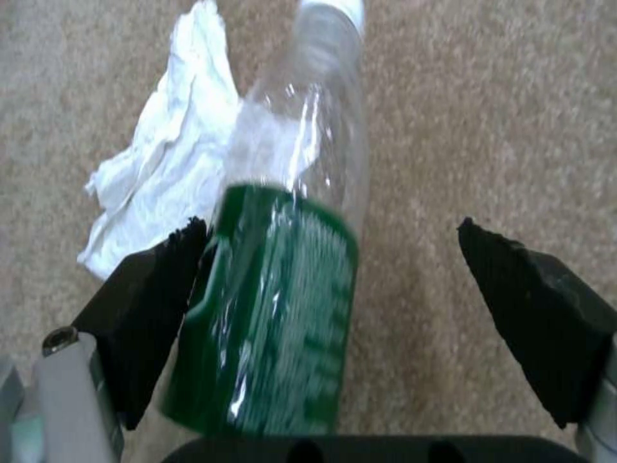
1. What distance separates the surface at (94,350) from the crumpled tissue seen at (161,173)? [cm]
distance from the surface at (94,350) to the crumpled tissue seen at (161,173) is roughly 9.8 cm
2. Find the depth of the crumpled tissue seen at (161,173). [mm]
The distance between the lens and the crumpled tissue seen at (161,173) is 152 mm.
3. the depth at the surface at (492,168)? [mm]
The range from the camera to the surface at (492,168) is 147 mm.
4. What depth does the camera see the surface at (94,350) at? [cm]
Along the camera's viewing axis, the surface at (94,350) is 6.7 cm out.
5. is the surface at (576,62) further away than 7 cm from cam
yes
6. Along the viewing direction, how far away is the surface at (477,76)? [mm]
The camera is separated from the surface at (477,76) by 162 mm.
